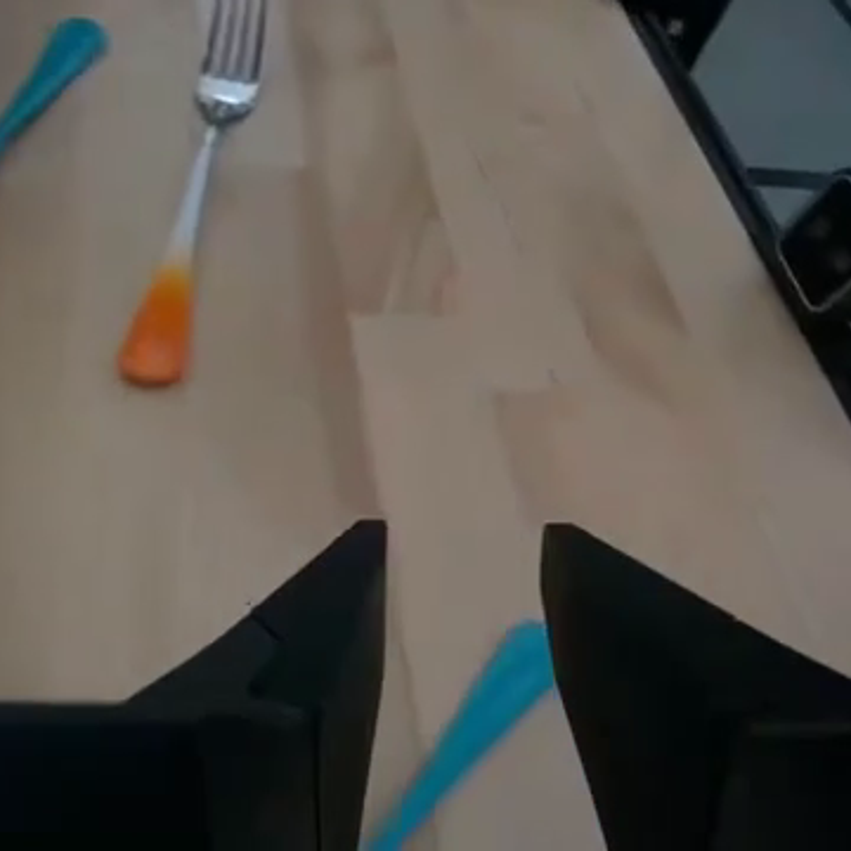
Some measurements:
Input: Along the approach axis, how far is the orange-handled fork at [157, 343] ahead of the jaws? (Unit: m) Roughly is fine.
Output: About 0.15m.
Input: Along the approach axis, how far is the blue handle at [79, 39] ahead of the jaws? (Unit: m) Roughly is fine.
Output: About 0.27m.
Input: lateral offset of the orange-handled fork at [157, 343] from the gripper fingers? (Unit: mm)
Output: 93mm left.
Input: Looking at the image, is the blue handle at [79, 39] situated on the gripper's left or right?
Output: Left.
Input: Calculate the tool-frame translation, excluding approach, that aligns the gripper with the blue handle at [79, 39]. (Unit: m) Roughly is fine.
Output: 0.15m left, 0.10m up.
